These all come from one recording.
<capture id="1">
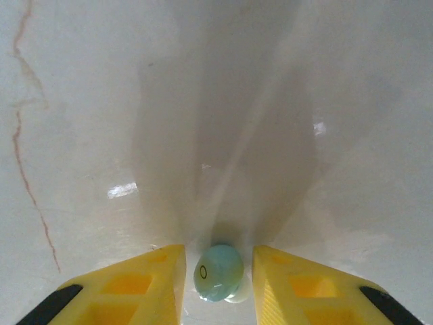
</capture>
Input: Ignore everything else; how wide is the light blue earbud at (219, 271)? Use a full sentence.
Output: The estimated width of the light blue earbud at (219, 271) is 0.015 m.
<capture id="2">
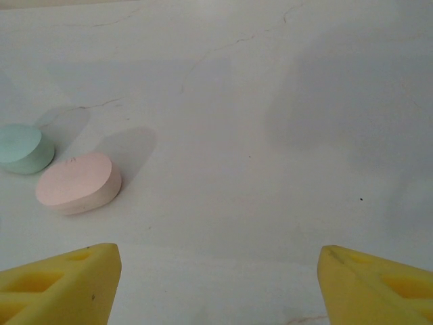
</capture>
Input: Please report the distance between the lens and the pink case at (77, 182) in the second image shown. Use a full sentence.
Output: The distance from the camera to the pink case at (77, 182) in the second image shown comes out to 0.192 m.
